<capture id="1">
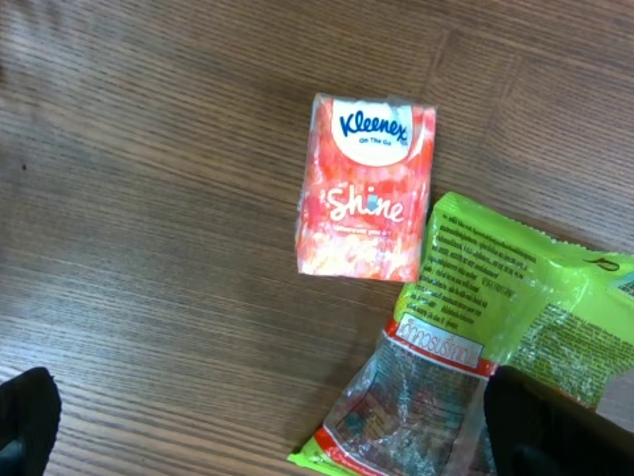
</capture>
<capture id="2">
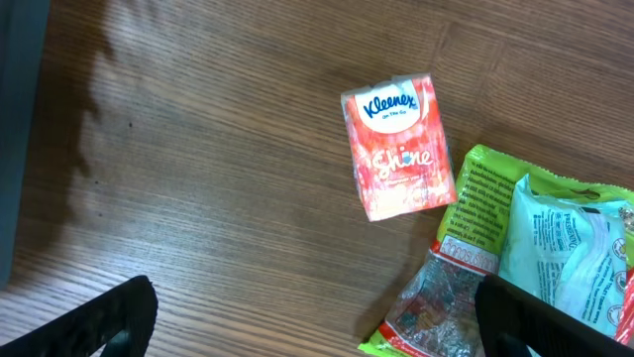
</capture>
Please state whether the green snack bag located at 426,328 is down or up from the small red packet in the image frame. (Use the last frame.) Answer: down
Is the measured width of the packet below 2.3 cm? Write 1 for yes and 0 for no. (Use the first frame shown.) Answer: 0
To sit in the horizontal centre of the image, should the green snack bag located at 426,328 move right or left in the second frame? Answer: left
